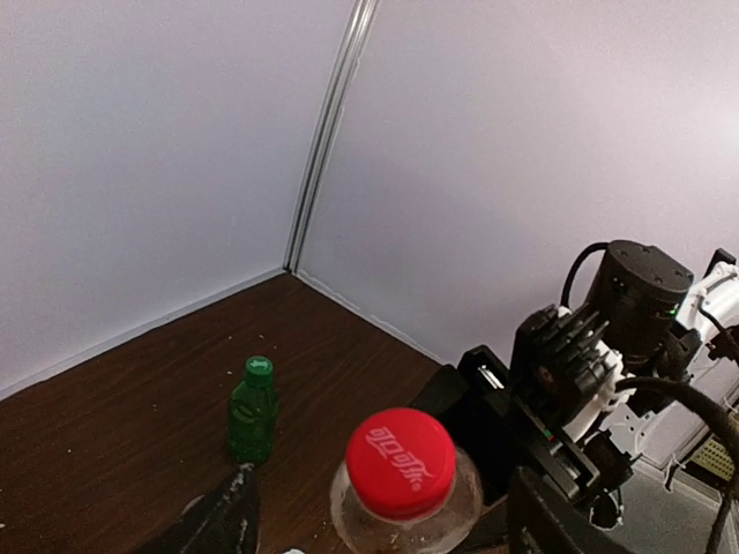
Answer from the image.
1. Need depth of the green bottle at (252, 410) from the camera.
I'd say 40.1 centimetres.
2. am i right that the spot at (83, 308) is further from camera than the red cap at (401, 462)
yes
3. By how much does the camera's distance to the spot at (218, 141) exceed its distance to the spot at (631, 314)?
39.9 centimetres more distance.
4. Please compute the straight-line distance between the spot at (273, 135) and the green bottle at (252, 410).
The distance is about 51.3 centimetres.
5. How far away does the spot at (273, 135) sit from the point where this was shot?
The camera is 68.1 centimetres from the spot at (273, 135).
